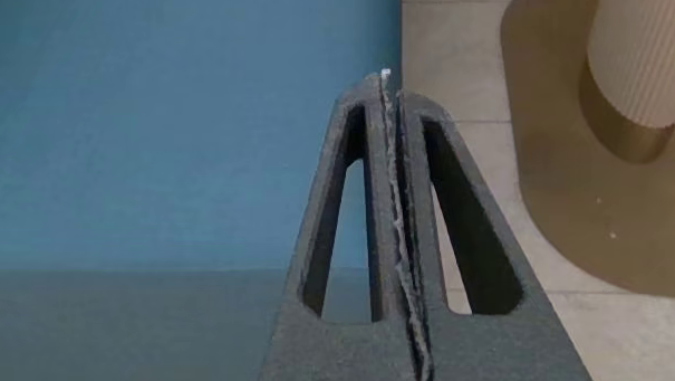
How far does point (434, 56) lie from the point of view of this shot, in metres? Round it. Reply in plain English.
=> From where the picture was taken, point (434, 56) is about 1.32 metres away.
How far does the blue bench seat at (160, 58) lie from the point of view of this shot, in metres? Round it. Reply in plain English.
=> From where the picture was taken, the blue bench seat at (160, 58) is about 0.72 metres away.
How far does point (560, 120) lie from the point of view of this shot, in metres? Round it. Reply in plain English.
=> From where the picture was taken, point (560, 120) is about 1.23 metres away.
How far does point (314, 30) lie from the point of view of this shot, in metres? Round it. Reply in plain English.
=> From where the picture was taken, point (314, 30) is about 0.74 metres away.
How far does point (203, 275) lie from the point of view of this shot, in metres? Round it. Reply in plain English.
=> From where the picture was taken, point (203, 275) is about 0.59 metres away.
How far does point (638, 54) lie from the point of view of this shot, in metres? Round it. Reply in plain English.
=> From where the picture was taken, point (638, 54) is about 1.03 metres away.
